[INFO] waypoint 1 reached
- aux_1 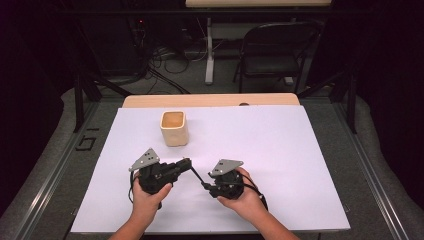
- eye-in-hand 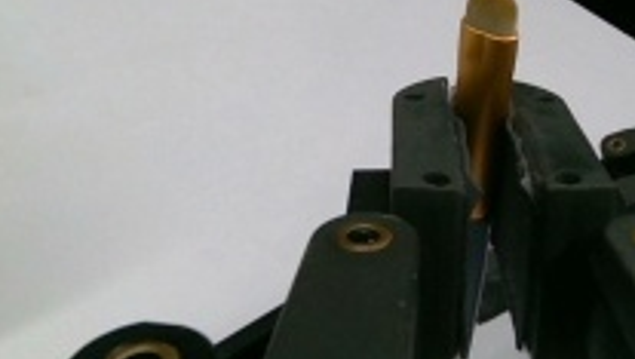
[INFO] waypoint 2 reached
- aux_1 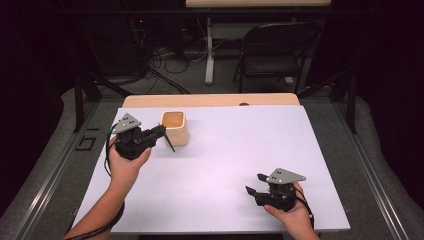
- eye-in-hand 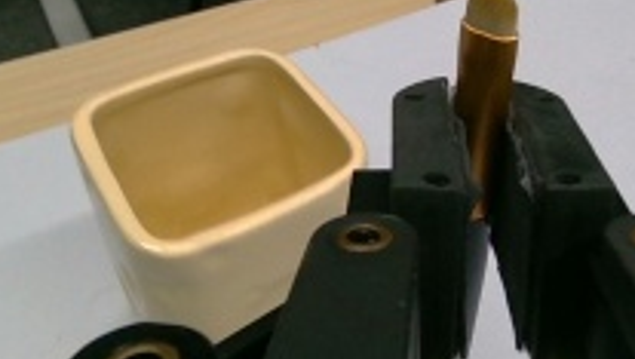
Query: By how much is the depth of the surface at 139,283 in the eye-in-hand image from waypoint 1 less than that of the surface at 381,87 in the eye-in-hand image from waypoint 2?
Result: 6.7 inches
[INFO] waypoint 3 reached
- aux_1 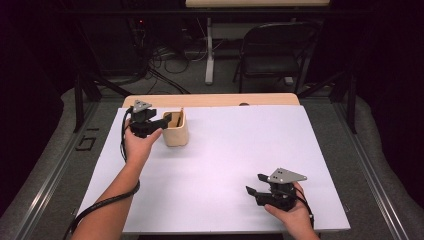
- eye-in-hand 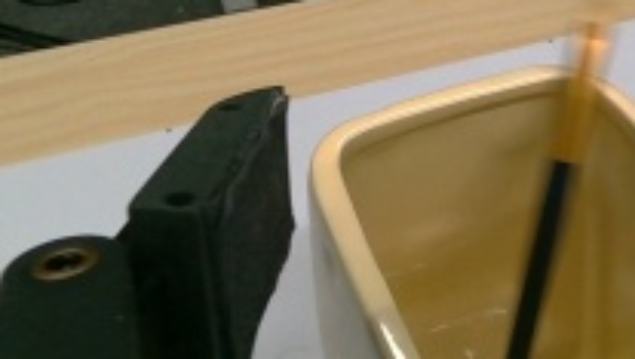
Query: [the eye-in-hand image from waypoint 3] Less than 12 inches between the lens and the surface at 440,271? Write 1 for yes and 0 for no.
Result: 1
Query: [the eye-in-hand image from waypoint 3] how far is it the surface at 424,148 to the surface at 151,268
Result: 3.9 inches
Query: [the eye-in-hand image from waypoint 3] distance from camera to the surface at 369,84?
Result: 12.8 inches
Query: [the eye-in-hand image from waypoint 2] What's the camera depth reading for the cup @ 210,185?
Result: 11.7 inches
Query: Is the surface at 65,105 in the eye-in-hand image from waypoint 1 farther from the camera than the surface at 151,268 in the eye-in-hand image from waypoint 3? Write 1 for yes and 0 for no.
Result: 1
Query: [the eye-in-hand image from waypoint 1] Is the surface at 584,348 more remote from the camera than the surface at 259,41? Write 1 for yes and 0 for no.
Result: 0
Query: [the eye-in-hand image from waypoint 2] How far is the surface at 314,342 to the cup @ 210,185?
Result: 9.5 inches
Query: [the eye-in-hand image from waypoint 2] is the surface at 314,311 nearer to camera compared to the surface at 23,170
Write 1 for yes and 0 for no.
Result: 1
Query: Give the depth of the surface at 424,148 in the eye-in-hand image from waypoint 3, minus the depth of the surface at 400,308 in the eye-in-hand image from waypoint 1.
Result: 4.0 inches
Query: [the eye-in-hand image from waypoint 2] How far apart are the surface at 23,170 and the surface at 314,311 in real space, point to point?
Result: 13.9 inches
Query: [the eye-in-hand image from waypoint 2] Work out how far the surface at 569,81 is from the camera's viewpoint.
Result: 16.7 inches
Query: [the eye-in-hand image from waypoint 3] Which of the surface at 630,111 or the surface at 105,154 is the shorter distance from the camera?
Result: the surface at 630,111
